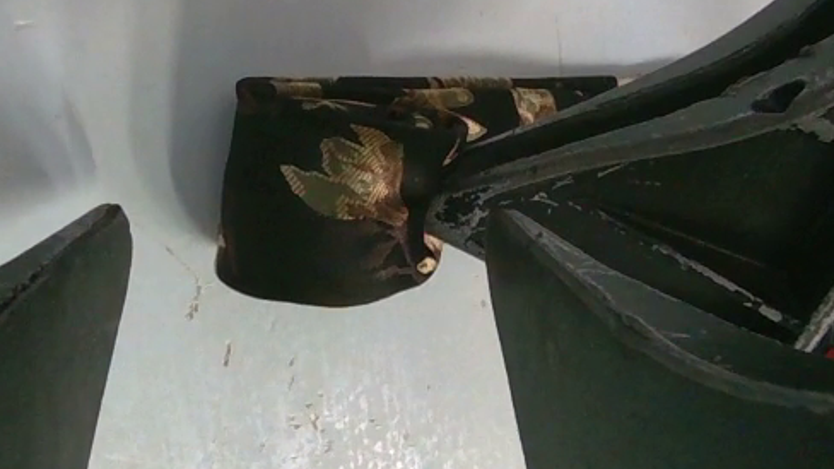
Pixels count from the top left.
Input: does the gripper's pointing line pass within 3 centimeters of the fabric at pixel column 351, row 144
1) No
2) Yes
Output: 2)
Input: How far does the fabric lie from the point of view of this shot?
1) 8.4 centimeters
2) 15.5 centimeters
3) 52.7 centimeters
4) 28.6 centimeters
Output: 2)
